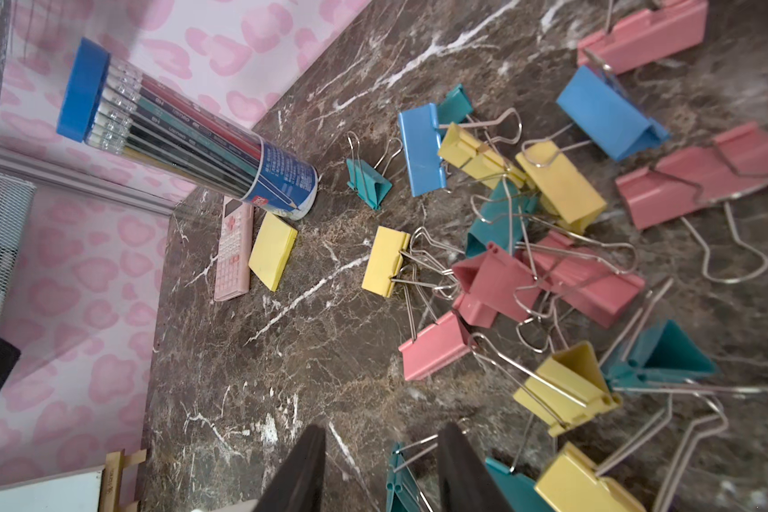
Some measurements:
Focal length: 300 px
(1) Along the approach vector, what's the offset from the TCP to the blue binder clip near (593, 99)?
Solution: around 11.9cm
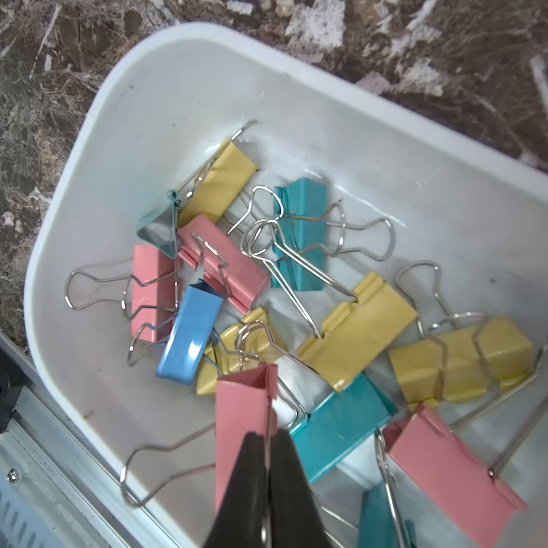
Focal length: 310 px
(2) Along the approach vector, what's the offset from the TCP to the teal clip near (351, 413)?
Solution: around 4.0cm
